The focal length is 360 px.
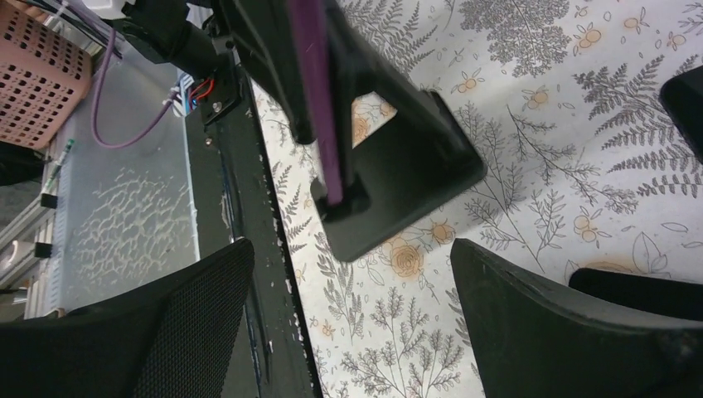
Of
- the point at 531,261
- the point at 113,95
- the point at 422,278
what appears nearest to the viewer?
the point at 531,261

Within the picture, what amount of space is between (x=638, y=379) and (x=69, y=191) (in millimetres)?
875

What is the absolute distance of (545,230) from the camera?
259mm

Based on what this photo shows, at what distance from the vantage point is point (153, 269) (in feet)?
1.572

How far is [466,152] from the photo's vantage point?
0.655 feet

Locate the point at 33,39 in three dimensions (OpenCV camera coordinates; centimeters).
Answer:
(-63.6, -32.4, 70.3)

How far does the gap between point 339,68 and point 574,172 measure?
8.54 inches

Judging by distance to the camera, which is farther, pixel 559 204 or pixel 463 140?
pixel 559 204

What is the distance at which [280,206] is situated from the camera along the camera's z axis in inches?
15.63

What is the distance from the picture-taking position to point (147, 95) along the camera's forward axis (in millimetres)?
629

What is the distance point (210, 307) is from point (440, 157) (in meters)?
0.151

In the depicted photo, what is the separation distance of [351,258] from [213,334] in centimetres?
13.6

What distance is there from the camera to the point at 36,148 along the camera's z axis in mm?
812

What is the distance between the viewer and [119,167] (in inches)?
23.98

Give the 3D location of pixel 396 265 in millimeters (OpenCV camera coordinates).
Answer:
(36, 54, 309)

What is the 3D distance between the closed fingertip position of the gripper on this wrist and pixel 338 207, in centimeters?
3.3

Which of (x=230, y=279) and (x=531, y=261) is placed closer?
(x=230, y=279)

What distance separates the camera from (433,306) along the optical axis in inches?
11.20

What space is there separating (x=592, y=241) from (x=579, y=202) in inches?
1.12

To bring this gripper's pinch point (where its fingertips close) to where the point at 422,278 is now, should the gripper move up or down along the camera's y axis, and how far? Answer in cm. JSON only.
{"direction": "down", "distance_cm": 4.3}

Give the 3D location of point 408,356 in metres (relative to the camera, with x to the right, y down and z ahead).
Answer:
(0.042, 0.122, 0.284)

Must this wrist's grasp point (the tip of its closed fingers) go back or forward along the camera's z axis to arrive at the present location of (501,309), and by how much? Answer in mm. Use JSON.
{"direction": "back", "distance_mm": 48}

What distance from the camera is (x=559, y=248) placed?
251 millimetres

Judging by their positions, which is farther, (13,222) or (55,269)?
(13,222)

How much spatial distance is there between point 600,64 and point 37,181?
252.5 cm

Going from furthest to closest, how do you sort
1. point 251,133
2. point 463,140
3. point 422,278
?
point 251,133 → point 422,278 → point 463,140

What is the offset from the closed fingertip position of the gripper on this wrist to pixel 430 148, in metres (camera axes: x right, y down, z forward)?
(0.047, -0.051, 0.069)
